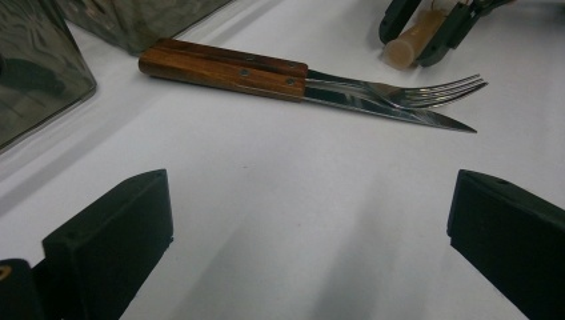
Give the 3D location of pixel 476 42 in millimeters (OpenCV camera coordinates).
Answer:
(162, -99, 239)

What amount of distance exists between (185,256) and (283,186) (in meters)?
0.054

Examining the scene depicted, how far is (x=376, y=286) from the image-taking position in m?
0.121

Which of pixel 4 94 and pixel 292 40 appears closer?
pixel 4 94

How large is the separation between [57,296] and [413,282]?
0.404ft

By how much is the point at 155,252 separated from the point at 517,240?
0.090m

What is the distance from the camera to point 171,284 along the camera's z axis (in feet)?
0.372

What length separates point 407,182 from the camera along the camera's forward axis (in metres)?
0.152

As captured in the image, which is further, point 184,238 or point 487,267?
point 184,238

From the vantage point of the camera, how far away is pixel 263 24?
0.735 feet

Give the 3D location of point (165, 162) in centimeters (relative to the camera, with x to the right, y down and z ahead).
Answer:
(-5.9, 0.1, 14.6)

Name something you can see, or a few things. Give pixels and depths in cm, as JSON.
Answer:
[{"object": "matching steel knife", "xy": [392, 114], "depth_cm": 17.5}]

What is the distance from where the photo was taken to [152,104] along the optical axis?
6.55 inches

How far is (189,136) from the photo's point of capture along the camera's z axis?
0.156 meters

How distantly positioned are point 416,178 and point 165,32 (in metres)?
0.181

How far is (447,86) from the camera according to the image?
0.633 feet

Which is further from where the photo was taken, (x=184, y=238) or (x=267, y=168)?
(x=267, y=168)

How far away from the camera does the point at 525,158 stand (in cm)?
17.0
